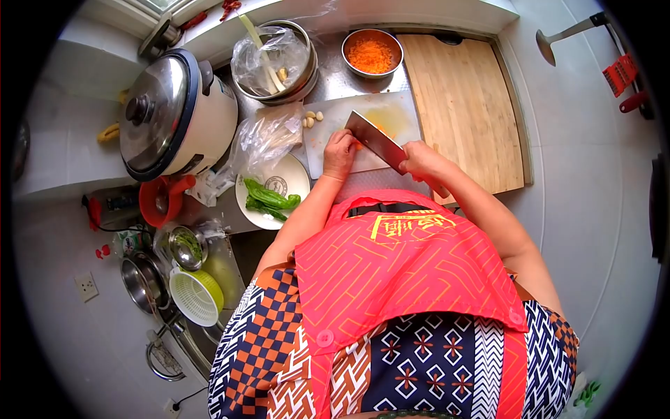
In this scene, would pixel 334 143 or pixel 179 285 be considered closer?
pixel 334 143

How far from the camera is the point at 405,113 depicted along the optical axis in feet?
1.62

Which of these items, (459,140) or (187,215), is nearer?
(459,140)

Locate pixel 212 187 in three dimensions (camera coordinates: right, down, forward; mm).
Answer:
(-356, -58, 521)

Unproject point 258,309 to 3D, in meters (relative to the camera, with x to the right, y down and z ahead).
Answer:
(-0.084, 0.104, 0.194)

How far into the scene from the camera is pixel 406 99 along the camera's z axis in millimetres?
493

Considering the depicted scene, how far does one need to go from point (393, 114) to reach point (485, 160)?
0.971 feet

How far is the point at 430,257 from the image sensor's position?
16.3cm

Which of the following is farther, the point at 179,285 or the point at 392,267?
the point at 179,285

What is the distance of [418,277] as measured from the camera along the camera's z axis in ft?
0.48

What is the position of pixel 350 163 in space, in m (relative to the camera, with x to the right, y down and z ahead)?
(0.023, -0.104, 0.483)

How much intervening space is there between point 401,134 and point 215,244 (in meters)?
0.63

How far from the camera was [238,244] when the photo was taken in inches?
38.35

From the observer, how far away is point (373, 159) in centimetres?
51.2

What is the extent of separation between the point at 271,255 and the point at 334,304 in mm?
197

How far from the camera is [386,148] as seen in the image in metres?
0.53

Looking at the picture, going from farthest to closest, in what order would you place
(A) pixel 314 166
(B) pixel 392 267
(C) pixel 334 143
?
(A) pixel 314 166 → (C) pixel 334 143 → (B) pixel 392 267

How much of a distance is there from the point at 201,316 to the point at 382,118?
34.34 inches

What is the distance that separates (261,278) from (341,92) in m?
0.48

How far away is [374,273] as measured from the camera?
19.2cm

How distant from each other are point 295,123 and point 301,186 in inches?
6.12

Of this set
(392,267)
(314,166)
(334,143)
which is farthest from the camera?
(314,166)

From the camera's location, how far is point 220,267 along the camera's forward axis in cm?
60.3
